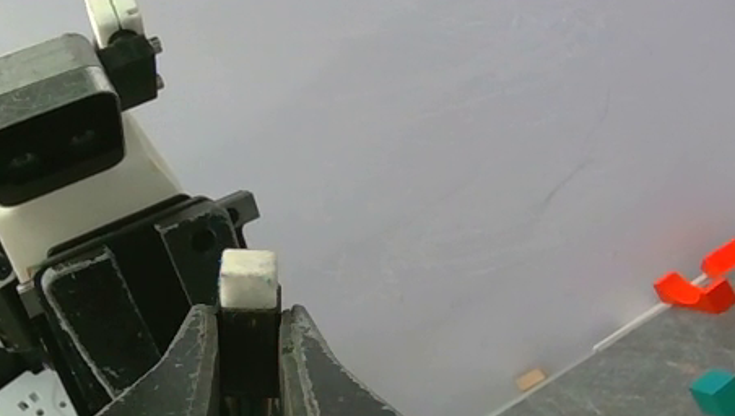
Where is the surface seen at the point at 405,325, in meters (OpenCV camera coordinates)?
(0.041, 0.134, 0.805)

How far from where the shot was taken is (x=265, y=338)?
5.22 inches

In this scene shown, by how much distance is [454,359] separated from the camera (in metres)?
0.818

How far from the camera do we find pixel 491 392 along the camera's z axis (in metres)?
0.829

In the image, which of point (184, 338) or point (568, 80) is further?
point (568, 80)

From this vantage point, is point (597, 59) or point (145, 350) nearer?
point (145, 350)

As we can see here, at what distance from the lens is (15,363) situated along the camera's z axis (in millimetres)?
506

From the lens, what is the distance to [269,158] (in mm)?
761

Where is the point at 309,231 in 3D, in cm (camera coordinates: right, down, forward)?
(-6.6, 2.6, 77.6)

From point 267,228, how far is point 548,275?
321 millimetres

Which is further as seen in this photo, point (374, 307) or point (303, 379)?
point (374, 307)

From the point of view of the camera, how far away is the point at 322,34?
758mm

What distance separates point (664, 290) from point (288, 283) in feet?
1.268

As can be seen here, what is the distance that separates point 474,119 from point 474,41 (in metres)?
0.083

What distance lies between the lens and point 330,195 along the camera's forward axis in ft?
2.547

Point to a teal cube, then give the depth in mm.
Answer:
(719, 394), 565 mm

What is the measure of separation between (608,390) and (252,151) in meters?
0.422

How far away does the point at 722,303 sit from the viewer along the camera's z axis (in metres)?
0.710
